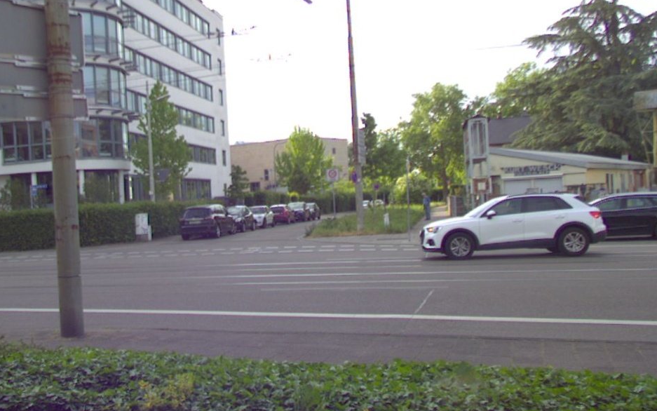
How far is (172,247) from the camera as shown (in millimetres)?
30919

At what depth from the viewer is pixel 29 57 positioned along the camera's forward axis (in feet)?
28.9

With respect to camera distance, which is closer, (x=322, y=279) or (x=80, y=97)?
(x=80, y=97)

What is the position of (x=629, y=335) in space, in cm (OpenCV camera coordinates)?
(347, 149, 895)

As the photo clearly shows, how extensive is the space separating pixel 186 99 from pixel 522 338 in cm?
5630

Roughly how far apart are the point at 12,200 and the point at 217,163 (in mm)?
35641

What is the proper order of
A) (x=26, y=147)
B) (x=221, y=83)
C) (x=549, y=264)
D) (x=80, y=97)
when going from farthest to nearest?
(x=221, y=83), (x=26, y=147), (x=549, y=264), (x=80, y=97)

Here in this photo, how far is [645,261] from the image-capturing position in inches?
645

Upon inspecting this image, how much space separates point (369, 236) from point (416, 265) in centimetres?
1287

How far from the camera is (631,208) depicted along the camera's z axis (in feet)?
59.7

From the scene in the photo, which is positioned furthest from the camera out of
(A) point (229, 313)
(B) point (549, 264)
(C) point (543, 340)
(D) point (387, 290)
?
(B) point (549, 264)

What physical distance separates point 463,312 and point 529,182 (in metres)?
35.5

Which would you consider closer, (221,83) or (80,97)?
(80,97)

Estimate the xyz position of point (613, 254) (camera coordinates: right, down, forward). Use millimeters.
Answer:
(6801, 1171, 18469)

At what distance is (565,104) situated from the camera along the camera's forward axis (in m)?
72.2

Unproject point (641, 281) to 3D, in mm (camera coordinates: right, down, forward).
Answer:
(5329, 1298, 13254)

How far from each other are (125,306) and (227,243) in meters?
19.5

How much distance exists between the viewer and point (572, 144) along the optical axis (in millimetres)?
84206

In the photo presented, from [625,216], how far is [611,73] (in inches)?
2605

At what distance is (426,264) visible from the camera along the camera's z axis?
18.0m

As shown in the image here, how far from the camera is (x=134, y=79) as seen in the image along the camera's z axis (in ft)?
167

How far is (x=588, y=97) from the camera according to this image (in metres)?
74.7

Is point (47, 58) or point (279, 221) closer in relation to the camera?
point (47, 58)
